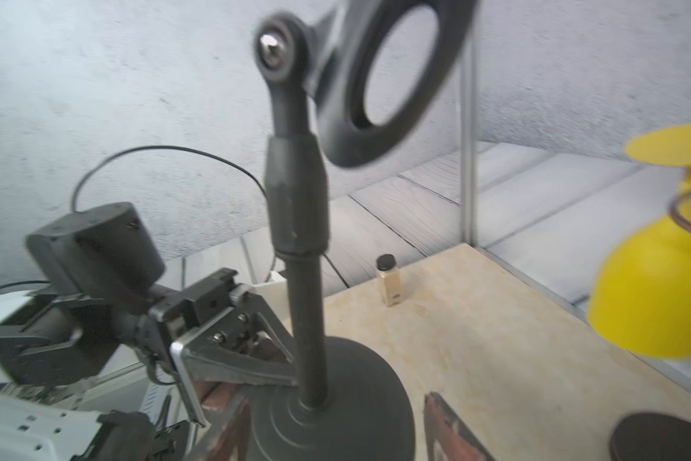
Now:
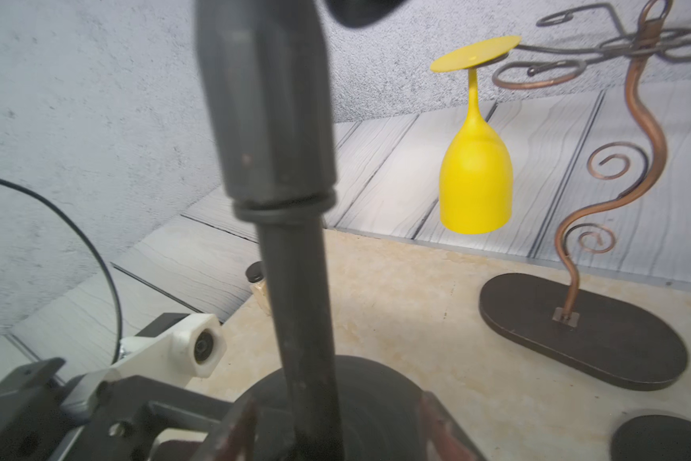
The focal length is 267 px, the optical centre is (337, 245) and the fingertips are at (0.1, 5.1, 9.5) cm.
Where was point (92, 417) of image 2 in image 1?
[237, 306]
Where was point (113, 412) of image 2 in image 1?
[244, 308]
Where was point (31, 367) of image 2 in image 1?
[226, 270]
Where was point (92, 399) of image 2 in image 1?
[240, 297]
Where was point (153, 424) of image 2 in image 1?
[257, 324]
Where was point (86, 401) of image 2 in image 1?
[237, 297]
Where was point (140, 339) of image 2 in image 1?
[278, 276]
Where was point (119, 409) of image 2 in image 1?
[247, 308]
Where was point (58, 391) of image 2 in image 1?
[231, 286]
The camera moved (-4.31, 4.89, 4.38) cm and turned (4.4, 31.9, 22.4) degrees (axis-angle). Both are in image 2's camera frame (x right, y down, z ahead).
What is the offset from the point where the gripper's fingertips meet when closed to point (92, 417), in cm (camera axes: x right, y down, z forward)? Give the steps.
In image 1: (237, 306)
Lens distortion: small, but non-square pixels can throw off triangulation
Depth by eye: about 10.1 cm
Right of the camera: about -9.3 cm
Down from the camera: about 6.0 cm
Offset = (right, down, depth) - fingertips = (-9.3, 6.0, 10.1) - (0.1, 5.1, 9.5) = (-9.4, 0.9, 0.6) cm
Is that point where the fingertips would close? no
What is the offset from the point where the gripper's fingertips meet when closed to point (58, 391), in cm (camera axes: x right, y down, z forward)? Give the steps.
In image 1: (231, 286)
Lens distortion: small, but non-square pixels can throw off triangulation
Depth by eye: about 10.1 cm
Right of the camera: about -10.6 cm
Down from the camera: about 5.1 cm
Offset = (right, down, depth) - fingertips = (-10.6, 5.1, 10.1) - (0.1, 5.1, 9.5) = (-10.7, 0.0, 0.6) cm
Is that point where the fingertips would close? no
